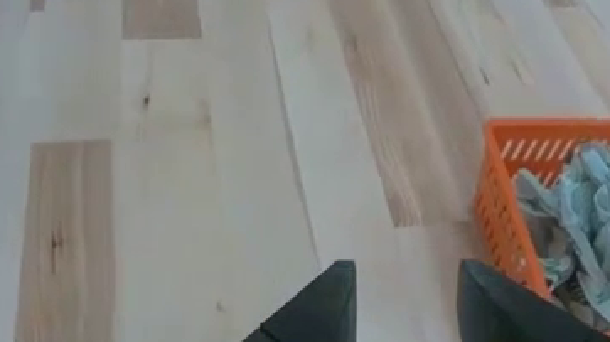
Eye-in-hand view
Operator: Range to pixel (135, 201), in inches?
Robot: 11.1 in
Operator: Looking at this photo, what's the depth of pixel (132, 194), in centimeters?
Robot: 28.3 cm
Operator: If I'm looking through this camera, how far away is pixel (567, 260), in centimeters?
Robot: 24.1 cm
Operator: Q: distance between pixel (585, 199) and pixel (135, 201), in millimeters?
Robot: 217 mm
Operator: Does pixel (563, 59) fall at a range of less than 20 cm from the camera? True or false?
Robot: False
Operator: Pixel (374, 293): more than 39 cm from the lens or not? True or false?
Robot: False
